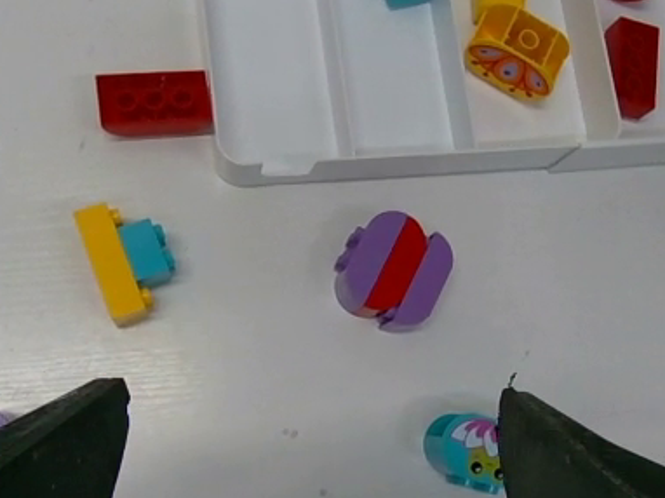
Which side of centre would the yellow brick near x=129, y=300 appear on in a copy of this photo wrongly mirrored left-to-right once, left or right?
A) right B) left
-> A
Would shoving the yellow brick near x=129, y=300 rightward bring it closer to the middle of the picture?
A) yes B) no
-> A
